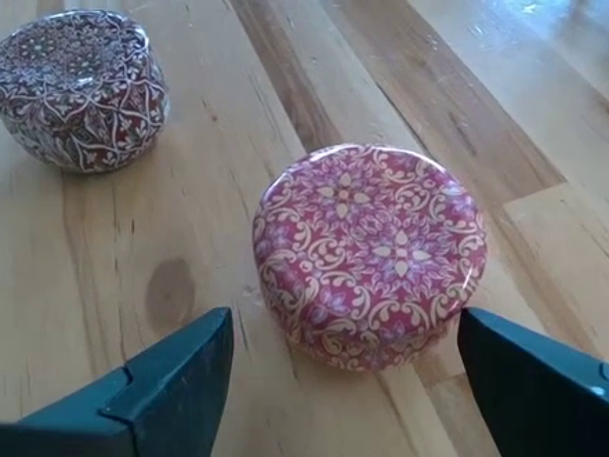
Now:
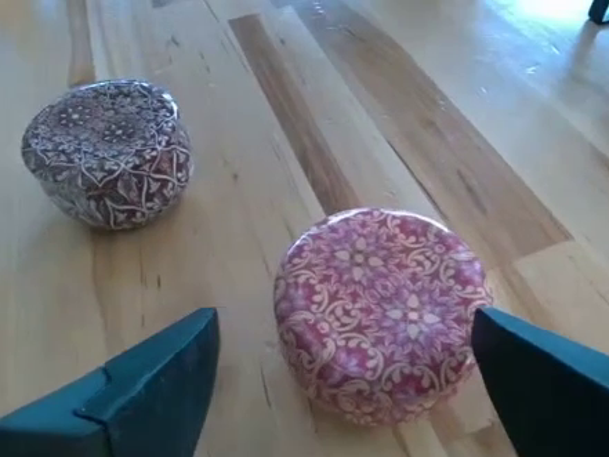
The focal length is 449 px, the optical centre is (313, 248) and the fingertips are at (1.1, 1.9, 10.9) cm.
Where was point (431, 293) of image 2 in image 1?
[420, 229]
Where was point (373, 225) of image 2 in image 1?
[358, 161]
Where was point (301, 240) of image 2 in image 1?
[282, 178]
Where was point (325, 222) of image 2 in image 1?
[307, 159]
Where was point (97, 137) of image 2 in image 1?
[61, 69]
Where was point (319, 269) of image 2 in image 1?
[301, 206]
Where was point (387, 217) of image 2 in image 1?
[373, 152]
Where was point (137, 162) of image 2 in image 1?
[105, 95]
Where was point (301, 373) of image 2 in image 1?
[284, 316]
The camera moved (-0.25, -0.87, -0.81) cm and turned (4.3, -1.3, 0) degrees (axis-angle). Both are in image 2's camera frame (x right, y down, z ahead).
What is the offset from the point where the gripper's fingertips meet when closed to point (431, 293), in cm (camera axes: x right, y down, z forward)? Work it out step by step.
In image 1: (420, 229)
Lens distortion: small
Without the rotation = (420, 229) rotated by (-4.3, 1.3, 0) degrees = (431, 263)
Parallax in y = 263 - 293 = -30 px
Pixels from centre = 263 - 248 = 15 px
Depth = (focal length * move down - pixels from centre * move ahead) / parallax = (449 * (-0.87) - 15 * (-0.81)) / (-30) = (-390.63 - (-12.15)) / (-30) = -378.48 / (-30) = 12.6 cm
Right of the camera = (x - centre x) * depth / focal length = (431 - 313) * 12.6 / 449 = 3.3 cm
Down from the camera = (y - centre y) * depth / focal length = (293 - 248) * 12.6 / 449 = 1.3 cm
Offset = (right, down, depth) - fingertips = (3.3, 1.3, 12.6) - (1.1, 1.9, 10.9) = (2.2, -0.6, 1.7) cm
If I closed now, would that point be between the fingertips? no
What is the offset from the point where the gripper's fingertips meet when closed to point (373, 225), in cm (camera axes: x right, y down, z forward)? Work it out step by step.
In image 1: (358, 161)
Lens distortion: small
Without the rotation = (358, 161) rotated by (-4.3, 1.3, 0) degrees = (368, 195)
Parallax in y = 195 - 225 = -30 px
Pixels from centre = 195 - 248 = -53 px
Depth = (focal length * move down - pixels from centre * move ahead) / parallax = (449 * (-0.87) - (-53) * (-0.81)) / (-30) = (-390.63 - 42.93) / (-30) = -433.56 / (-30) = 14.5 cm
Right of the camera = (x - centre x) * depth / focal length = (373 - 313) * 14.5 / 449 = 1.9 cm
Down from the camera = (y - centre y) * depth / focal length = (225 - 248) * 14.5 / 449 = -0.7 cm
Offset = (right, down, depth) - fingertips = (1.9, -0.7, 14.5) - (1.1, 1.9, 10.9) = (0.8, -2.6, 3.6) cm
If I closed now, would that point be between the fingertips? no
